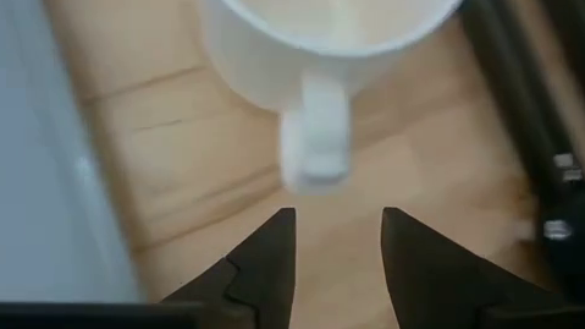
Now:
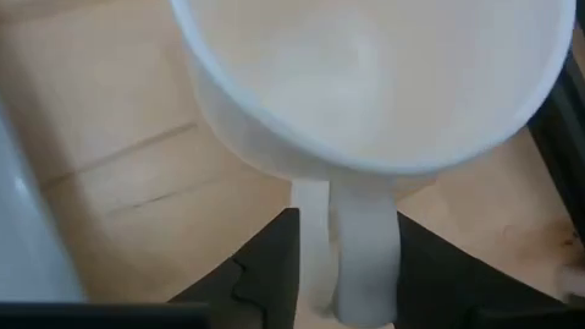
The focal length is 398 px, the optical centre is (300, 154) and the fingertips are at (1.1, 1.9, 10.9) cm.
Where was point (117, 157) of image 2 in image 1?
[139, 87]
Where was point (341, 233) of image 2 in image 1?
[306, 111]
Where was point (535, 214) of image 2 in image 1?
[491, 168]
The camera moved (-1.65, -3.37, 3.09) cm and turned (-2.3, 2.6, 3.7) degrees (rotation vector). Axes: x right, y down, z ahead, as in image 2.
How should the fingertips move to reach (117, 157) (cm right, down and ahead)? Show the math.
In image 1: (139, 87)
Lens distortion: small
With the camera's turn undone = (139, 87) rotated by (2.3, -2.6, -3.7) degrees = (112, 80)
Parallax in y = 80 - 157 = -77 px
Pixels from centre = 80 - 154 = -74 px
Depth = (focal length × move down - pixels from centre × move ahead) / parallax = (398 × (-3.37) - (-74) × 3.09) / (-77) = (-1341.26 - (-228.66)) / (-77) = -1112.6 / (-77) = 14.4 cm
Right of the camera = (x - centre x) × depth / focal length = (117 - 300) × 14.4 / 398 = -6.6 cm
Down from the camera = (y - centre y) × depth / focal length = (157 - 154) × 14.4 / 398 = 0.1 cm
From the fingertips = (right, down, depth) - fingertips = (-6.6, 0.1, 14.4) - (1.1, 1.9, 10.9) = (-7.7, -1.8, 3.5) cm
Would closing now pinch that exact spot? no
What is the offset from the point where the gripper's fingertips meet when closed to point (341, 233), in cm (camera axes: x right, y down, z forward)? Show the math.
In image 1: (306, 111)
Lens distortion: small
With the camera's turn undone = (306, 111) rotated by (2.3, -2.6, -3.7) degrees = (285, 95)
Parallax in y = 95 - 233 = -138 px
Pixels from centre = 95 - 154 = -59 px
Depth = (focal length × move down - pixels from centre × move ahead) / parallax = (398 × (-3.37) - (-59) × 3.09) / (-138) = (-1341.26 - (-182.31)) / (-138) = -1158.95 / (-138) = 8.4 cm
Right of the camera = (x - centre x) × depth / focal length = (341 - 300) × 8.4 / 398 = 0.9 cm
Down from the camera = (y - centre y) × depth / focal length = (233 - 154) × 8.4 / 398 = 1.7 cm
From the fingertips = (right, down, depth) - fingertips = (0.9, 1.7, 8.4) - (1.1, 1.9, 10.9) = (-0.2, -0.2, -2.5) cm
Would closing now pinch that exact spot? maybe
